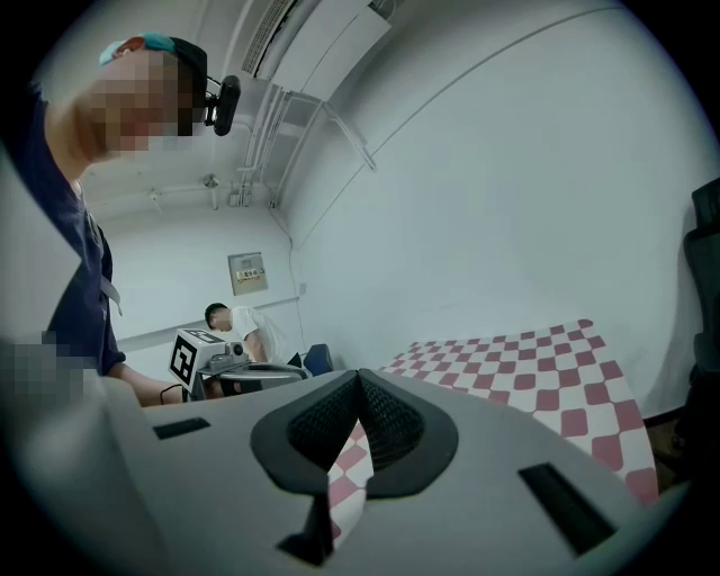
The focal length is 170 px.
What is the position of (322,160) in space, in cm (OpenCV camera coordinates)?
(-31.4, -98.5, 113.0)

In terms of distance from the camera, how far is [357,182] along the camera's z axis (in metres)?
0.993

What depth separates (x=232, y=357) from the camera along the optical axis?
197mm

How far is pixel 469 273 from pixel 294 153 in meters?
1.632

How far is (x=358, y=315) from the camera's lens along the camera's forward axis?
4.185ft

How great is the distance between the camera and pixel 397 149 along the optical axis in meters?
0.763

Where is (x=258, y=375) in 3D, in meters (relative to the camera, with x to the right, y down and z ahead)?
(-0.105, 0.090, 0.144)

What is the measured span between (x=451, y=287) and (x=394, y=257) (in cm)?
35.8

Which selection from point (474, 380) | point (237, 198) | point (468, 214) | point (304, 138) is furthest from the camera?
point (237, 198)

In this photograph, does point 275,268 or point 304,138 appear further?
point 275,268

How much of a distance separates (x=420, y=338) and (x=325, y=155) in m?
1.458

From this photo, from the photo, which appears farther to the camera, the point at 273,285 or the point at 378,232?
the point at 273,285

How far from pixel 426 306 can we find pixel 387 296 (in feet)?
0.846

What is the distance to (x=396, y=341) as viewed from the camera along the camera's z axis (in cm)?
109.8

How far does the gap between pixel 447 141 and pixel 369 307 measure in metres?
1.070

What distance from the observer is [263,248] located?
155.0 cm

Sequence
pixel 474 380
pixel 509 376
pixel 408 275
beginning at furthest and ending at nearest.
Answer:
pixel 408 275
pixel 474 380
pixel 509 376

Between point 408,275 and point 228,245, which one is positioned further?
point 228,245

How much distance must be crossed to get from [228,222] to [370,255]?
1490mm

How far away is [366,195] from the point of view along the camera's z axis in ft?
3.199

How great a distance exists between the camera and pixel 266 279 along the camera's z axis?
1.552 metres

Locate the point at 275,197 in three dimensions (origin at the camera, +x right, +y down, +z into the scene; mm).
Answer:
(-931, -948, 1573)

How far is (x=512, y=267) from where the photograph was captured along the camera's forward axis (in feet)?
1.903
